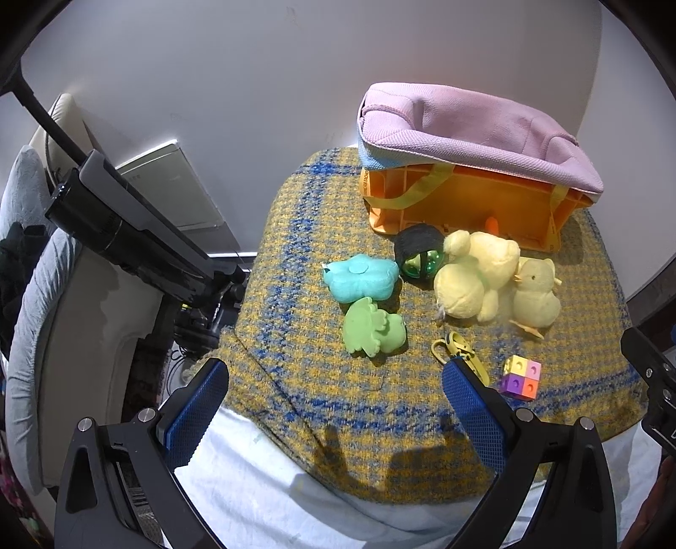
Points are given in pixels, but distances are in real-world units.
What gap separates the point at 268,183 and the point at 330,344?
0.618 metres

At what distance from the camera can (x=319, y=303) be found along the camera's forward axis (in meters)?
0.283

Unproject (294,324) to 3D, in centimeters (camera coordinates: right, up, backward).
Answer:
(-4.7, -4.6, -27.5)

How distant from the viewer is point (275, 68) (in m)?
0.400

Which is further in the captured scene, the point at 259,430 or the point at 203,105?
the point at 203,105

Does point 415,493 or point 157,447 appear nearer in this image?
point 157,447

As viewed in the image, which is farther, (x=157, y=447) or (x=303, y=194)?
(x=303, y=194)

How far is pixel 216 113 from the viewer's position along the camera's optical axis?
1.624 feet

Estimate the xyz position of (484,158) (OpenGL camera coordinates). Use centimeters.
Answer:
(12.9, 10.9, -18.4)

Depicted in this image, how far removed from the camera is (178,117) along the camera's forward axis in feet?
1.575

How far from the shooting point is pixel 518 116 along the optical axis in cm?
23.9

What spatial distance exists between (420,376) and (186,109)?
738mm

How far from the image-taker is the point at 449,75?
0.302m

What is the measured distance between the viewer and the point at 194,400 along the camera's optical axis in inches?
2.91

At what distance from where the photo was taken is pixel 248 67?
0.402m

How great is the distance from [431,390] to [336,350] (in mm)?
103

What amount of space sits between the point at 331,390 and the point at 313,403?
22mm

